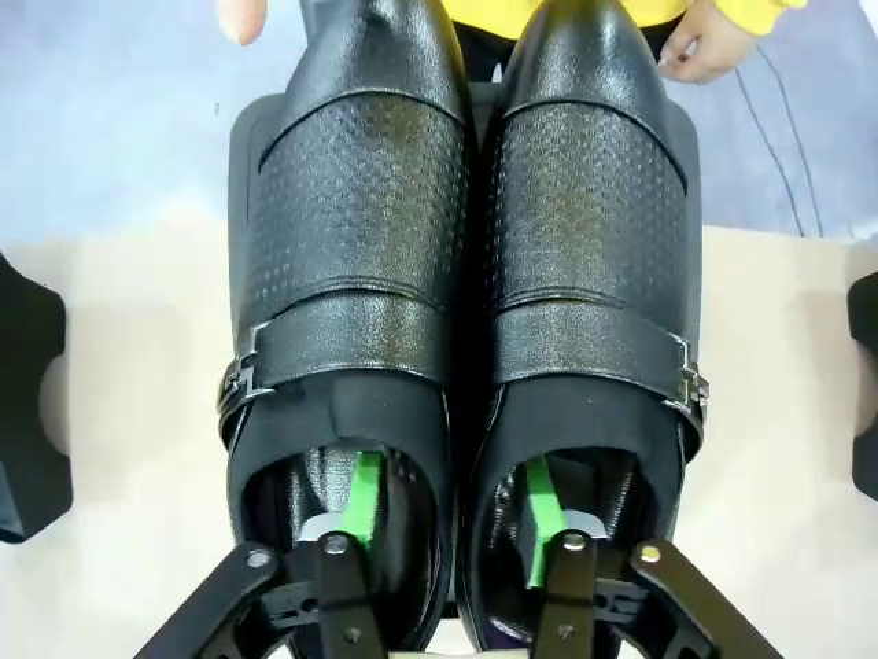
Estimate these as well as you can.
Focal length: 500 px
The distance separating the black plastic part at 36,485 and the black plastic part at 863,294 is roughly 619 mm.
